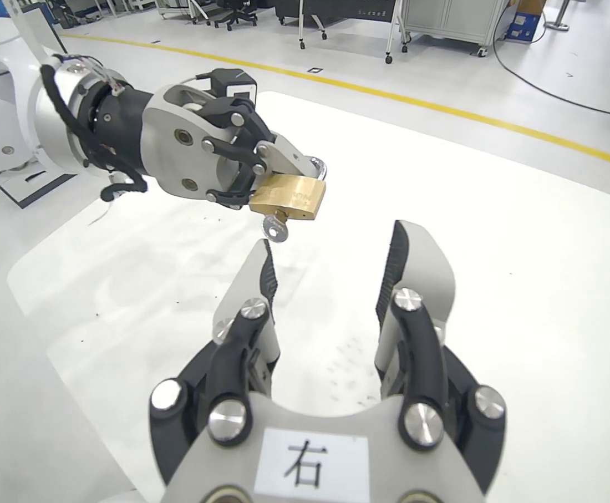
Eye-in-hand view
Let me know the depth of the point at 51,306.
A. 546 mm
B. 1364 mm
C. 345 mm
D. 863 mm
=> C.
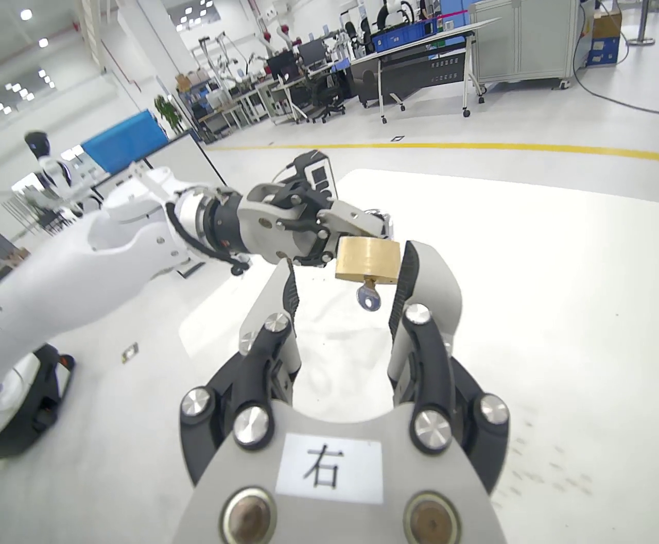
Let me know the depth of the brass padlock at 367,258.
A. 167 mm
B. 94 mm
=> A.
